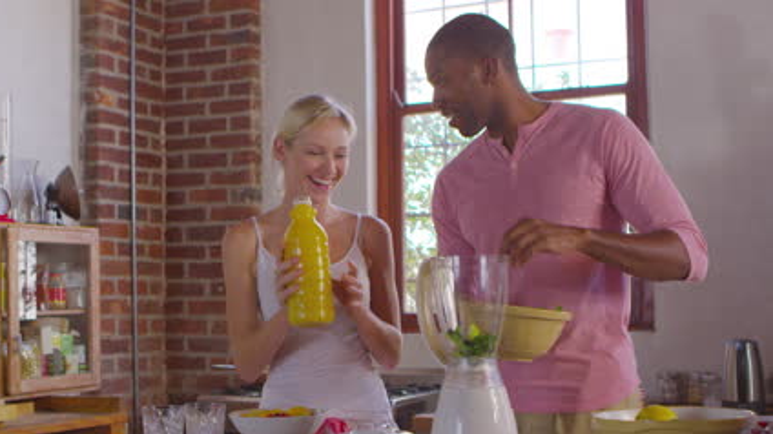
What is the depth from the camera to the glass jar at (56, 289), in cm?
407.0
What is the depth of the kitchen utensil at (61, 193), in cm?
423.0
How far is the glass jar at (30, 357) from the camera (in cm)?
387.9
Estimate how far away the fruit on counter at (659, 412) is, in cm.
154.8
